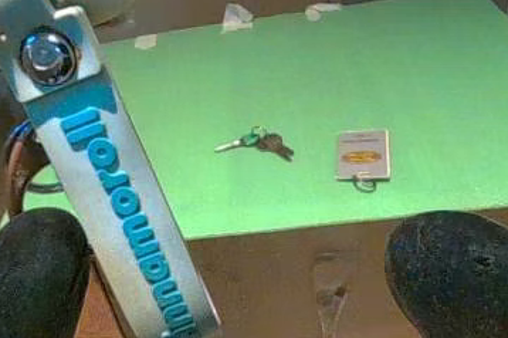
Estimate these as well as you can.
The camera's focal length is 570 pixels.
Is the small card too wide to fit between the fingers when they open to 7.1 centimeters? Format: JSON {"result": false}
Getting the key tag to the small card means moving it which way on screen, right or left? Format: JSON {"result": "right"}
Relative to the camera, is the small card closer or farther than the key tag? Format: JSON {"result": "farther"}
